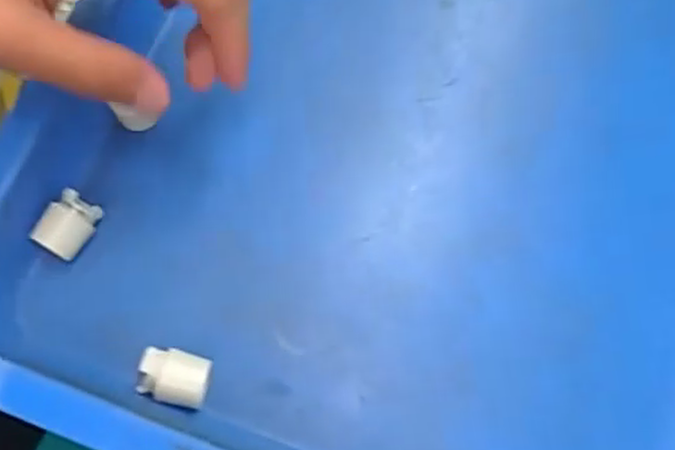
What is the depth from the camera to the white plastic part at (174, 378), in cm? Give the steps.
Edges: (137, 368), (208, 386)
Physical span parallel to the image plane: about 3.0 cm
Span in pixels = sqrt((208 - 137)^2 + (386 - 368)^2) = 73 px
Focal length: about 710 px
Depth = focal length * physical span / span in pixels = 710 * 3.0 / 73 = 29.2 cm
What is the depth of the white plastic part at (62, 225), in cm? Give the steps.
Edges: (83, 198), (47, 253)
Physical span parallel to the image plane: about 2.8 cm
Span in pixels = sqrt((83 - 47)^2 + (253 - 198)^2) = 66 px
Depth = focal length * physical span / span in pixels = 710 * 2.8 / 66 = 30.1 cm
